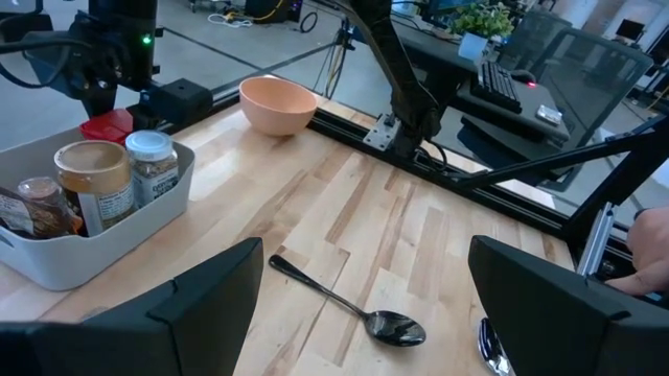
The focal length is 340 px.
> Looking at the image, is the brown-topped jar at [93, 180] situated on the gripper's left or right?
Hmm, left.
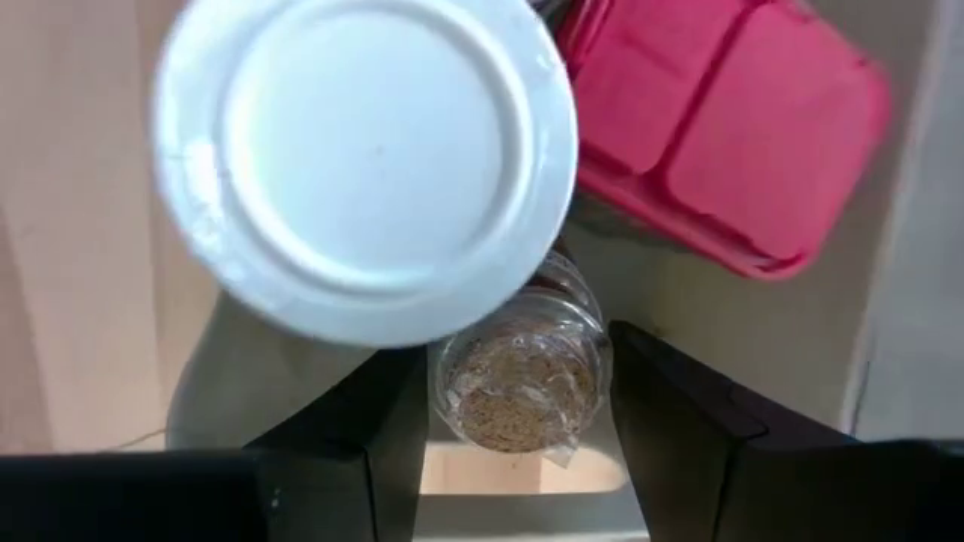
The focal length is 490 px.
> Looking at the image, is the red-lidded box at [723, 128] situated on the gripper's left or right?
Hmm, right.
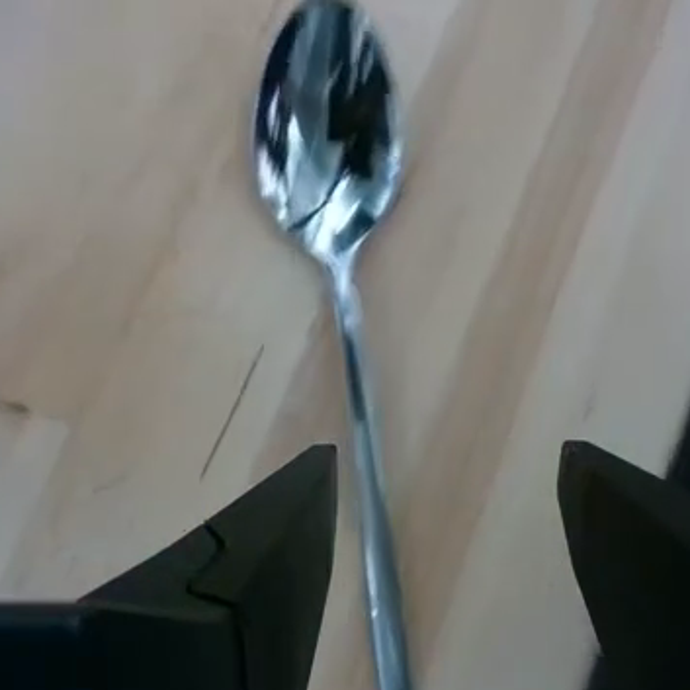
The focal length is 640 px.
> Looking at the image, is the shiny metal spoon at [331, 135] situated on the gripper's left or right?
Hmm, left.
